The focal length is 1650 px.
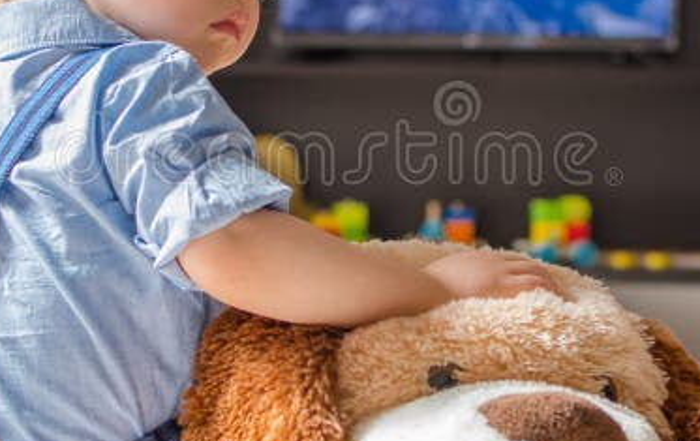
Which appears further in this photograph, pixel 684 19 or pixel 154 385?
pixel 684 19

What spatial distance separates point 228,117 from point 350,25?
260 centimetres

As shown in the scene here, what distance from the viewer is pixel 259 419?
792 millimetres

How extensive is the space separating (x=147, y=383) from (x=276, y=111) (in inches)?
108

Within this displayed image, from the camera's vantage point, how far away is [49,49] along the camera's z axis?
3.01ft

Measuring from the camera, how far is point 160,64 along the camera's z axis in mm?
853

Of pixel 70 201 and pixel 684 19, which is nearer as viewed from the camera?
pixel 70 201

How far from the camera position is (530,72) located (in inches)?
128

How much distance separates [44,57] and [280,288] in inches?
8.1

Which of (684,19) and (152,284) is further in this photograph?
(684,19)

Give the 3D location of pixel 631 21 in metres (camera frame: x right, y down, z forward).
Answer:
(0.57, -0.41, 3.36)

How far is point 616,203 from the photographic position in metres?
3.52

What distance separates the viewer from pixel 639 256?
3.35m

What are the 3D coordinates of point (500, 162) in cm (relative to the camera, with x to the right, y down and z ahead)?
(32, -12, 354)

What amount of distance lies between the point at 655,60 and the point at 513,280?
266 centimetres

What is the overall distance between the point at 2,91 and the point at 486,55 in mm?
2602

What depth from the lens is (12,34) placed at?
0.93m

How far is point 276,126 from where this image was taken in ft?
11.7

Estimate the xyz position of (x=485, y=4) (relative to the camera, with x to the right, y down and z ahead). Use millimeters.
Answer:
(278, -444, 3385)

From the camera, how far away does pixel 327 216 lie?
3.39 metres

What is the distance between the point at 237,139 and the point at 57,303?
12 centimetres
